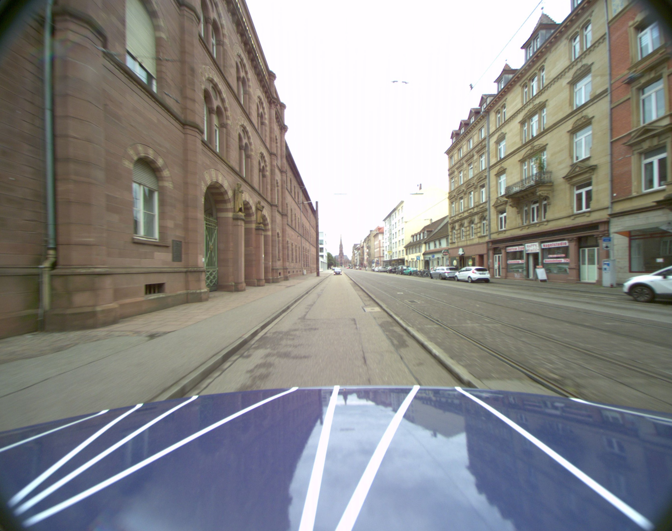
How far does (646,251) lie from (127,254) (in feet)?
81.5

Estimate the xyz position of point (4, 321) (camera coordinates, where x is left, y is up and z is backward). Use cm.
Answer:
(676, -108, -479)

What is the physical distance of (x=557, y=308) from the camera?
7.79 meters

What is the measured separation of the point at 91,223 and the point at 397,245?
65.6 metres

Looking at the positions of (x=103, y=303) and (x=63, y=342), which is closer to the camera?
(x=63, y=342)

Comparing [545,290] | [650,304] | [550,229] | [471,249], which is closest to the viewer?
[650,304]

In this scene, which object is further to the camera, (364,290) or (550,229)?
(550,229)

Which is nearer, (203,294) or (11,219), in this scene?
(11,219)

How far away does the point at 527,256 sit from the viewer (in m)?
20.7

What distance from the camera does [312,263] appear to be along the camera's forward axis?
58032 mm

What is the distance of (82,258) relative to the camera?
18.1 ft

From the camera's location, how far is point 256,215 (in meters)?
17.9

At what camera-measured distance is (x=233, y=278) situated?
14.0 metres

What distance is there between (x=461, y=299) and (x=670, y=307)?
21.1 feet

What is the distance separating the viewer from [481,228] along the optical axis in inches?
1078

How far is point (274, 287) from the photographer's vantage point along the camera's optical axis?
1833 centimetres

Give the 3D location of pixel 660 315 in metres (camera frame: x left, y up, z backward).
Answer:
(-9.34, -1.37, -6.82)

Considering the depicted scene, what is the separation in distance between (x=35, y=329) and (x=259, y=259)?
12851 mm

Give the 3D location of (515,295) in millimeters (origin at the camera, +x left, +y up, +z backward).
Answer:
(-8811, -1357, -11662)

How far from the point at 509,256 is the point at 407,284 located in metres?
11.9

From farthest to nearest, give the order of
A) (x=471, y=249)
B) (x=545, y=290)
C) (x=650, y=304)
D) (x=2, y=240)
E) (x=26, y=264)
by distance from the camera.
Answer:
(x=471, y=249) → (x=545, y=290) → (x=650, y=304) → (x=26, y=264) → (x=2, y=240)

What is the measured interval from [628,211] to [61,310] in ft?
79.3

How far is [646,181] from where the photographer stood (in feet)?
43.1
